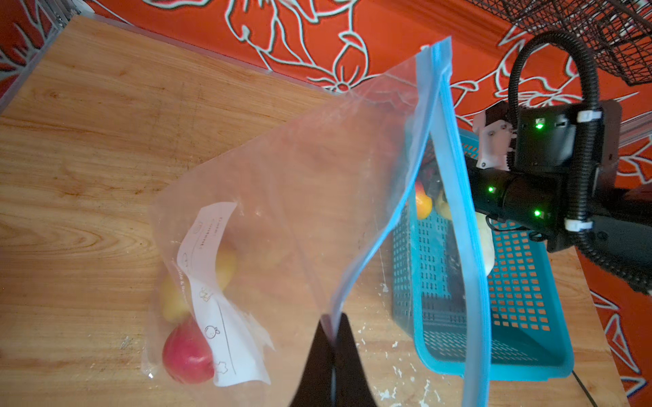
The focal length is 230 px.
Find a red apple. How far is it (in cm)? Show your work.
Pixel: (186, 349)
Edges: (173, 330), (200, 382)
Size in pixels = √((200 − 173)² + (382 − 330)²) = 59 px
Real size ≈ 6.2 cm
Depth = focal length × real size ÷ size in pixels = 230 × 6.2 ÷ 59 = 24.2 cm
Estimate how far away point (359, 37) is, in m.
0.42
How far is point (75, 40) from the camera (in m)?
0.36
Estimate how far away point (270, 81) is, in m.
0.46
